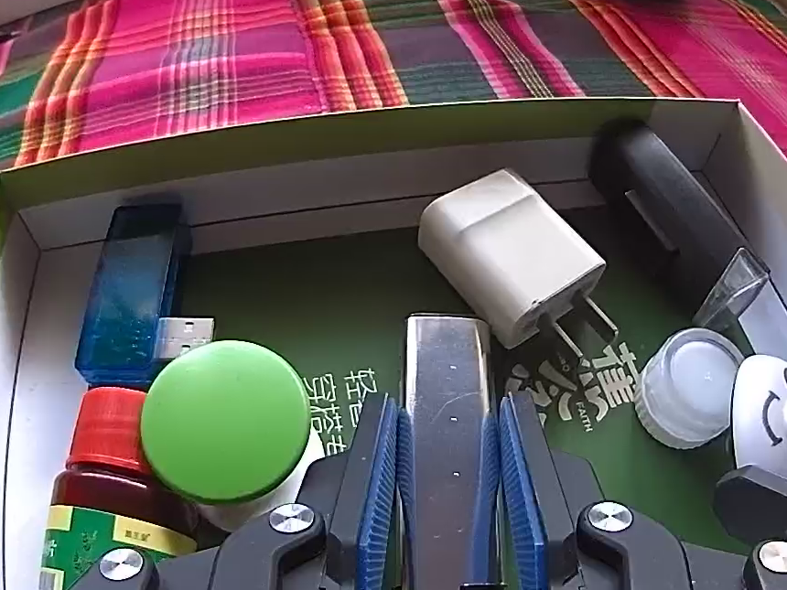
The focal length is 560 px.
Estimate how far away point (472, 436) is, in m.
0.119
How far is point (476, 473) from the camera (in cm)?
11.4
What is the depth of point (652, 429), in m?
0.132
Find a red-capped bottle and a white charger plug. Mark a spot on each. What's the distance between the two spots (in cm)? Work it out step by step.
Red-capped bottle: at (107, 466), depth ≈ 8.7 cm
White charger plug: at (510, 256), depth ≈ 13.8 cm
Offset across the image ≈ 8.9 cm
Depth offset = 13.8 − 8.7 = 5.1 cm
Straight-line distance = √(offset across the image² + depth offset²) = √(8.9² + 5.1²) = 10.3 cm
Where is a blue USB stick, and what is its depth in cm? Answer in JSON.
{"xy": [130, 284], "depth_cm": 12.7}
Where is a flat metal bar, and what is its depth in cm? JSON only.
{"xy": [450, 448], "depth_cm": 11.7}
